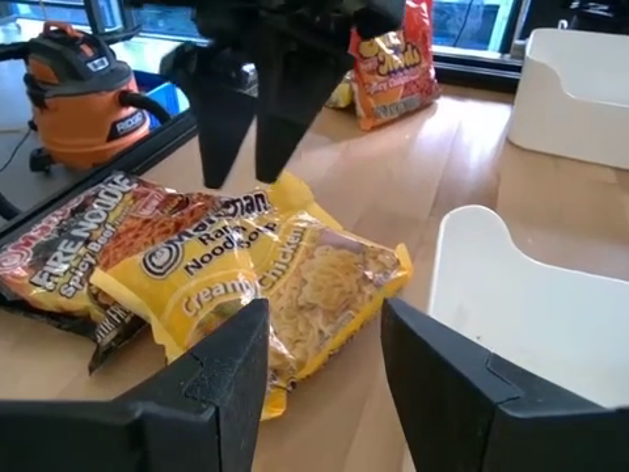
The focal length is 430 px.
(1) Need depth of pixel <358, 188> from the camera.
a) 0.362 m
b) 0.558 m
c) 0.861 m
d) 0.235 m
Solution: a
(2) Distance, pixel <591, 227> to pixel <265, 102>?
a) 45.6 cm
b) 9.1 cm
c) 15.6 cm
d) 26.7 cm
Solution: d
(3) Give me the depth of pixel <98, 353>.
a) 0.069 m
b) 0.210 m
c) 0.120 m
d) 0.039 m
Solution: b
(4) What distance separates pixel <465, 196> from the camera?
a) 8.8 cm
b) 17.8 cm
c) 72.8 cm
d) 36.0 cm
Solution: d
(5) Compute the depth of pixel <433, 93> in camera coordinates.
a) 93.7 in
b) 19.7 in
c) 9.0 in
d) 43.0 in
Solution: b
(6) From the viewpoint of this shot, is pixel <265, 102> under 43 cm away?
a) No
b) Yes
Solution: b
